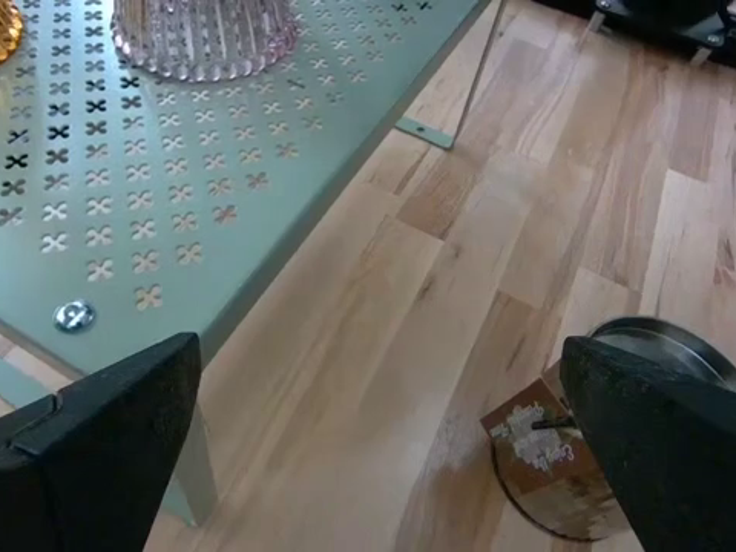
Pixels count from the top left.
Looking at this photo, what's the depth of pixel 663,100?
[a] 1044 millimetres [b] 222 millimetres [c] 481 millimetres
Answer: [c]
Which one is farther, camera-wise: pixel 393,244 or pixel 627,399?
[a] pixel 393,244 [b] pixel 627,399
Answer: [a]
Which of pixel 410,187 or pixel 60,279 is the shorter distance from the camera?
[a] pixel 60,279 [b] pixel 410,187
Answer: [a]
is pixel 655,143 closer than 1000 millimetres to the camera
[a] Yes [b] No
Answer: [a]
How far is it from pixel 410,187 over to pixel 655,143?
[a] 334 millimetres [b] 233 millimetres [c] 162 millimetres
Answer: [b]
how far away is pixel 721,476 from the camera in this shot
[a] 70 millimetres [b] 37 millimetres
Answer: [a]
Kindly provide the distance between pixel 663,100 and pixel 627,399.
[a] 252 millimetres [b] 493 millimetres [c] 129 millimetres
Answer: [b]
